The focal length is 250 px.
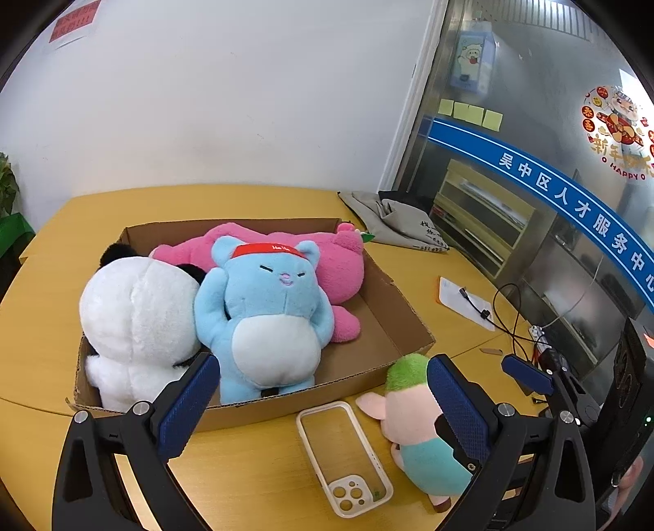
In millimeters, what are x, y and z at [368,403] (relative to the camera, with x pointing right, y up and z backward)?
(54, -145, -271)

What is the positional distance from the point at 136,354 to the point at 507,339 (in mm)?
706

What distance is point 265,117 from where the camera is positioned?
699 mm

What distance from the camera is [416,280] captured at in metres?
0.59

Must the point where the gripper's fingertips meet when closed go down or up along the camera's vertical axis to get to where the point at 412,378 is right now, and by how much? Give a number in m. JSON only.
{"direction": "down", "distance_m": 0.069}

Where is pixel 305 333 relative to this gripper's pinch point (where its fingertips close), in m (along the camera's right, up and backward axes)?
(-0.017, -0.022, -0.133)

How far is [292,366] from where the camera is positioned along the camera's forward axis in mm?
247

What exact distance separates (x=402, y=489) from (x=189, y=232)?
20.50 inches

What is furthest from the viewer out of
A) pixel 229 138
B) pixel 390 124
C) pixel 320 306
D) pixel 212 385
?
pixel 390 124

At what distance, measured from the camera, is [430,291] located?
1.858 feet

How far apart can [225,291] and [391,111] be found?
0.96 meters

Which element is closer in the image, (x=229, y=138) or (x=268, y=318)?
(x=268, y=318)

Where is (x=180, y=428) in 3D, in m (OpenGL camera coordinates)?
(-0.050, -0.052, -0.067)

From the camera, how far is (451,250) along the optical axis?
80.7cm

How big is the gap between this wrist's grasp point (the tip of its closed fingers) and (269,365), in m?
0.13

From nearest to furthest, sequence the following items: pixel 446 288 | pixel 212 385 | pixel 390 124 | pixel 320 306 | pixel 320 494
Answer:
pixel 212 385
pixel 320 494
pixel 320 306
pixel 446 288
pixel 390 124

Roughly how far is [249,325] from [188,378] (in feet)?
0.51

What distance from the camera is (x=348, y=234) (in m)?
0.38

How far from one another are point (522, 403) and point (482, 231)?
60.8 centimetres

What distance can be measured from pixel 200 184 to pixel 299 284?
2.386ft

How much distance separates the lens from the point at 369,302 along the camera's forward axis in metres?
0.46

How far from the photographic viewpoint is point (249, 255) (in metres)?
0.27

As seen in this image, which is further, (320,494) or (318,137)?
(318,137)

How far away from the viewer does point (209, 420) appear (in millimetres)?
205

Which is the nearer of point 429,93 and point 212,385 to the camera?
point 212,385

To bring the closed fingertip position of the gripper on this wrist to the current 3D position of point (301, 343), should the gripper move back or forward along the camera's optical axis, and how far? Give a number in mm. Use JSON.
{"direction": "forward", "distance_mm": 125}

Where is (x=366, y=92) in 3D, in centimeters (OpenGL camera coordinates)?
(16.5, 69.9, -73.7)
